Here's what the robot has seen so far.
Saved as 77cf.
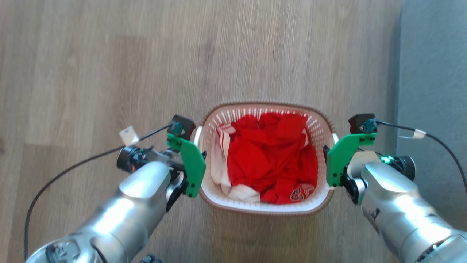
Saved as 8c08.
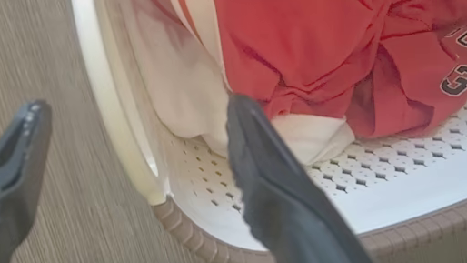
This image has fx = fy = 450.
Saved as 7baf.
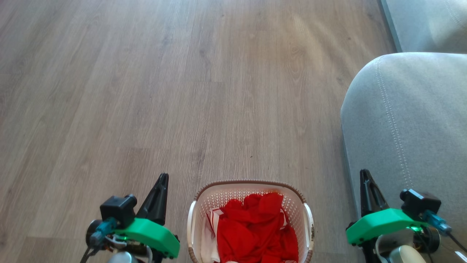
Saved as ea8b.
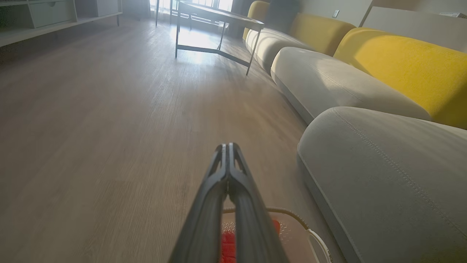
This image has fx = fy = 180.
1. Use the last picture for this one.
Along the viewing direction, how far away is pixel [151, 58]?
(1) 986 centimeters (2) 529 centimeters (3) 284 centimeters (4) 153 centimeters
4
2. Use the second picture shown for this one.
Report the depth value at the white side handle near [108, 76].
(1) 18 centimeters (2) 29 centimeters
1
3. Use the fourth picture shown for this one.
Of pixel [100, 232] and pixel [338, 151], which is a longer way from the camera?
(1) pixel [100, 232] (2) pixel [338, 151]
2
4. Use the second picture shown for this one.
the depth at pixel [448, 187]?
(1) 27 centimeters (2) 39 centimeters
1
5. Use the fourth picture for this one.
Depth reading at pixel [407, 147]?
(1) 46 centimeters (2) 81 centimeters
1
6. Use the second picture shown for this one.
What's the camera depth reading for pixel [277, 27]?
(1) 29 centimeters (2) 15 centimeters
1
